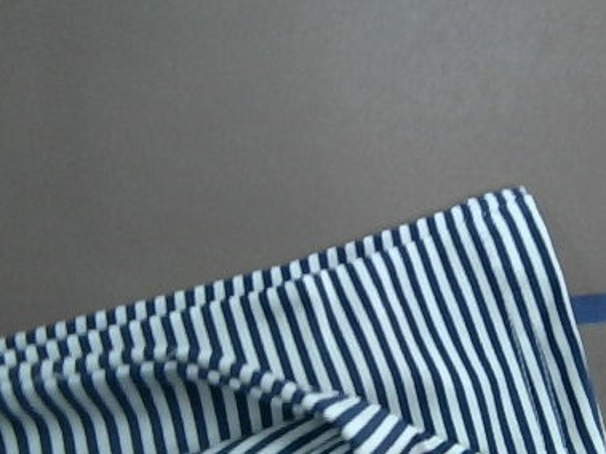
Not the pixel distance, the real one: how far is pixel (48, 304) from pixel (547, 229) (mm)? Just the number.
=> 160
What's the range from the camera to pixel (480, 376) (mm)? Just the number.
=> 224
Pixel (382, 291) is how far from the camera (mm)? Just the number.
=> 230
Estimate how far from the lens pixel (547, 229) is. (Unit: mm) Just the number.
=> 241
Let me know the depth of pixel (48, 245). (Unit: mm) Just the number.
=> 235
